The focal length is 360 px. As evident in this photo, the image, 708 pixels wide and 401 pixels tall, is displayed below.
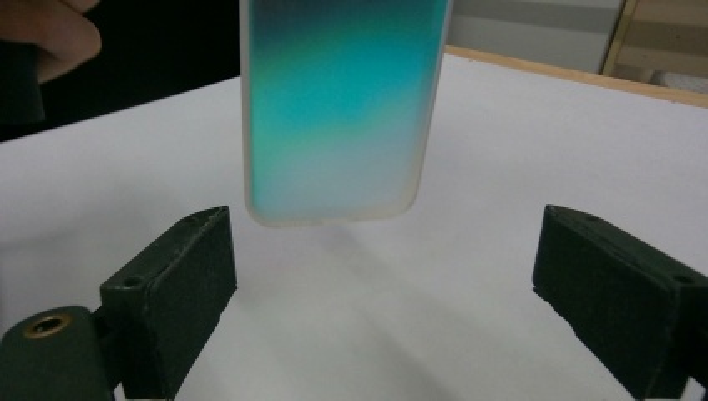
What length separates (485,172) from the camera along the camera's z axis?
0.843 ft

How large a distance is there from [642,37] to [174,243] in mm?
1528

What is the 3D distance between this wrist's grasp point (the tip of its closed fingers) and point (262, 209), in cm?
5.0

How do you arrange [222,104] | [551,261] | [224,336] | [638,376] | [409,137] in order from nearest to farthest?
[638,376]
[551,261]
[409,137]
[224,336]
[222,104]

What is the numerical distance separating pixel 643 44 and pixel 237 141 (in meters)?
1.394

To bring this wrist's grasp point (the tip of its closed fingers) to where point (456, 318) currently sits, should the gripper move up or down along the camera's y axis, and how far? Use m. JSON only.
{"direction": "down", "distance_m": 0.048}

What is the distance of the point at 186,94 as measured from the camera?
1.417 ft

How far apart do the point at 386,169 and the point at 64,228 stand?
0.228m

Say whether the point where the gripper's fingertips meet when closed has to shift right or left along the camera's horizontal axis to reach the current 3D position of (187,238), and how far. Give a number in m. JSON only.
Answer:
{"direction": "left", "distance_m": 0.043}

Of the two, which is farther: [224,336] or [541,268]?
[224,336]

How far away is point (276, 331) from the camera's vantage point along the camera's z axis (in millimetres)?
167

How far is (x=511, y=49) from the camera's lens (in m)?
1.441

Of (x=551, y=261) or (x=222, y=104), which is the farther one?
(x=222, y=104)

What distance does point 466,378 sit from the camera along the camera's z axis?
0.144m

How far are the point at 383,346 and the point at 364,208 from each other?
62mm

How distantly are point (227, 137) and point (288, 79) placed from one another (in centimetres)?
22.9

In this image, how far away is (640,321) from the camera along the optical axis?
0.067 metres

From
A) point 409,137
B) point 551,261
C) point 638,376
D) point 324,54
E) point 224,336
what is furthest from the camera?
point 224,336

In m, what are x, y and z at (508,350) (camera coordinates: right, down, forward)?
(0.065, 0.063, 0.152)

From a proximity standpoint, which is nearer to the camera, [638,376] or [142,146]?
[638,376]

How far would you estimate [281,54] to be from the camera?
0.118 meters

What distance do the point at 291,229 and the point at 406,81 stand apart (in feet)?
0.407

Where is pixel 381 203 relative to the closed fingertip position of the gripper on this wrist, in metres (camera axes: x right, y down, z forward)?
(0.003, -0.005, 0.039)

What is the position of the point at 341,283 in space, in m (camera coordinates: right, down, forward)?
(-0.006, 0.043, 0.187)

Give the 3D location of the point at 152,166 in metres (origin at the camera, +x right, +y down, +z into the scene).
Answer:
(-0.165, -0.028, 0.298)

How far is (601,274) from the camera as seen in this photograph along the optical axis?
75 millimetres

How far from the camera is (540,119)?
31.5 cm
